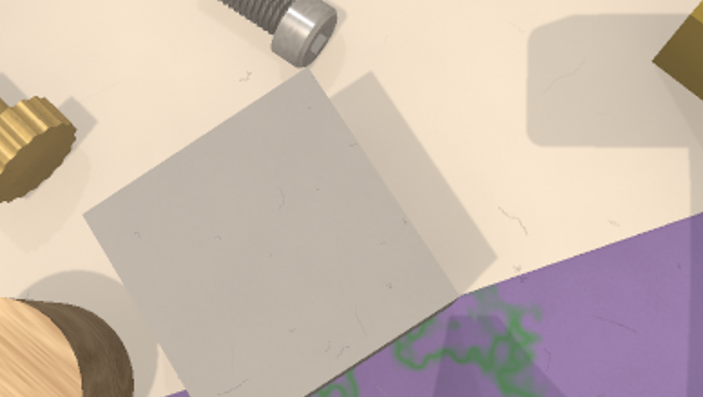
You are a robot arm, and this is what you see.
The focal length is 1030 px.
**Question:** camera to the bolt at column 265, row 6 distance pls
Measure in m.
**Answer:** 0.272 m

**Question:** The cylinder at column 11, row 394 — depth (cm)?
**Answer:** 23.3 cm

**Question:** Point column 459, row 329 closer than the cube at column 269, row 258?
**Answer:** nope

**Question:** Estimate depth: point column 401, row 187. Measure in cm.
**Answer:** 27.7 cm

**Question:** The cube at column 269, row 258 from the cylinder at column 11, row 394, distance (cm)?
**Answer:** 7.1 cm

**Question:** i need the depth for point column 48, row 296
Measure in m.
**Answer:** 0.279 m

